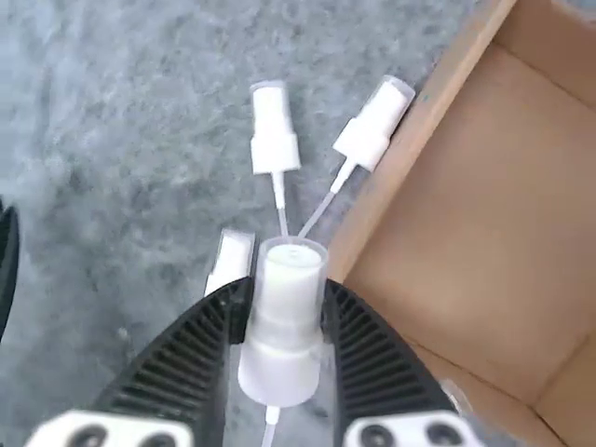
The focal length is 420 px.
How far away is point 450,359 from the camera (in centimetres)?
25.2

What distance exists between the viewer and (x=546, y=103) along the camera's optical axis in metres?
0.24

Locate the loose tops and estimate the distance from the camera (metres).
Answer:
(275,140), 0.224 metres

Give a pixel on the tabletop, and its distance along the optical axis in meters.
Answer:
[113,140], 0.234 meters

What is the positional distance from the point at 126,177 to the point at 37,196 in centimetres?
4.9

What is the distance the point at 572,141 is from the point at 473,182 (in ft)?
0.20

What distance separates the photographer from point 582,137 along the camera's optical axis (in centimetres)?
23.9

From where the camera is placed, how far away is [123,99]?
23.1cm

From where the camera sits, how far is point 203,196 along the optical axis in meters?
0.24

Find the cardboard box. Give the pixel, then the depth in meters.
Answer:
(484, 214), 0.239 meters

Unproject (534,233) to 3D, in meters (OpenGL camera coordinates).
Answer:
(0.130, -0.005, -0.240)

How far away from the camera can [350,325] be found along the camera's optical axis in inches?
4.35

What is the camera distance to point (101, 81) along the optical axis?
0.755 ft

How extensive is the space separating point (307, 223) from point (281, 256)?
0.12m

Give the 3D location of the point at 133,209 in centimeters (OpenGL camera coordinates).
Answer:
(-9.8, 0.8, -23.8)

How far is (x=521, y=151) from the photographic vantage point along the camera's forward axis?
237 millimetres

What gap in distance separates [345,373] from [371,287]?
0.15 meters
